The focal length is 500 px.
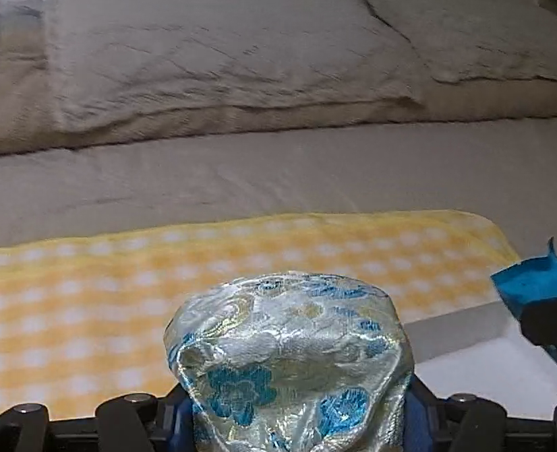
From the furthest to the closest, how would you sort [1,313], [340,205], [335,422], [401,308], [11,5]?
[11,5], [340,205], [401,308], [1,313], [335,422]

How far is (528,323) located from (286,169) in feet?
1.990

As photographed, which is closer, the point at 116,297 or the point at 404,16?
the point at 116,297

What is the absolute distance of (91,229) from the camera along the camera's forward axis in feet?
1.828

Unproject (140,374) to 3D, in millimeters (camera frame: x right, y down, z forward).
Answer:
(-113, 119, 386)

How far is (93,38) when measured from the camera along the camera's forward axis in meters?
0.781

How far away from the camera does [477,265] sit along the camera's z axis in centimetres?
57.5

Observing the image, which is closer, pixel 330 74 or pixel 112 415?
pixel 112 415

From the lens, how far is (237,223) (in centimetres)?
58.8

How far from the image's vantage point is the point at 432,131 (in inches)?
38.80

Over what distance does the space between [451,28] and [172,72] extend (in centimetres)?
67.7

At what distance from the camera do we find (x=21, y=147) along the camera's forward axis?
714 millimetres

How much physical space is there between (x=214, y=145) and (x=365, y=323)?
2.346 ft

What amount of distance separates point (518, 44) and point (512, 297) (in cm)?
118.2

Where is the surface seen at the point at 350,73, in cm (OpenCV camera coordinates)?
(13.6, -29.5, 93.2)

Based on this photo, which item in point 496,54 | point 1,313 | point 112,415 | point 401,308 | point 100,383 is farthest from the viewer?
point 496,54

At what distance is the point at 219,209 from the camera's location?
0.624 metres

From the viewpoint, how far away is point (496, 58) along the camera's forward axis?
1.078m

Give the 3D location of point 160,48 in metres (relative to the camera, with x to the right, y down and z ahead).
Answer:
(-0.203, -0.305, 0.806)

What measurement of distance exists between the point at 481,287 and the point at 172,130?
0.545 m

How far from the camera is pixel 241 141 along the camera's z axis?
84.2cm

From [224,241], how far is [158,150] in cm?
29.0
